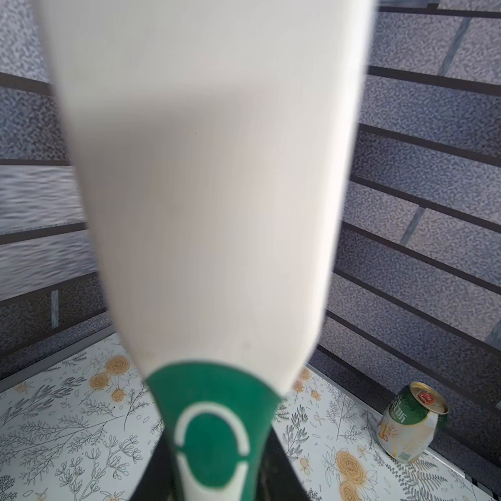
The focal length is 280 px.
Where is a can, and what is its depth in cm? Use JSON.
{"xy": [411, 422], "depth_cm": 43.5}
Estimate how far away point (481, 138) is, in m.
0.432
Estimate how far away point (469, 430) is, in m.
0.519
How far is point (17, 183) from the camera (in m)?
0.351
